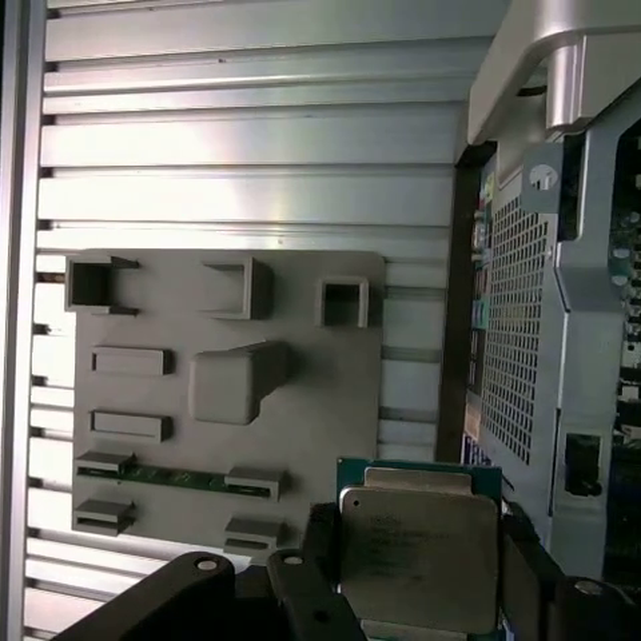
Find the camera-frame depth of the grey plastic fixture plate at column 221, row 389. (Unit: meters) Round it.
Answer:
0.22 meters.
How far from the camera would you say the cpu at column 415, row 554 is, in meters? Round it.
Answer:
0.15 meters.
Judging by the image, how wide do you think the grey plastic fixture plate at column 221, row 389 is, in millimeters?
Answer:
213 millimeters.
